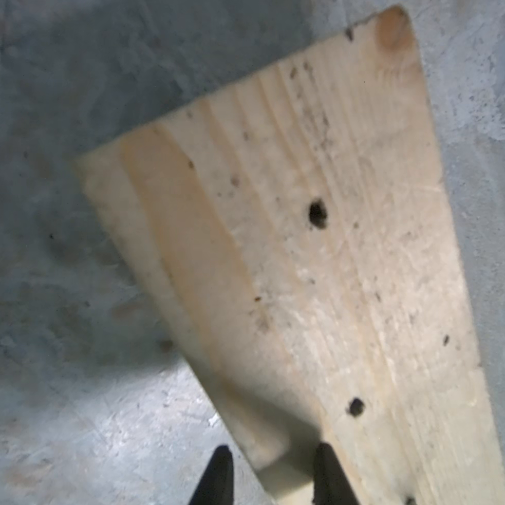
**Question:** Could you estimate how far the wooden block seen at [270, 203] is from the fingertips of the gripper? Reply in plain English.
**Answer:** 6.6 cm from the fingertips.

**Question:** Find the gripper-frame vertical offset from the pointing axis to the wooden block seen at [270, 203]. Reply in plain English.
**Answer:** Move 6.5 cm up.

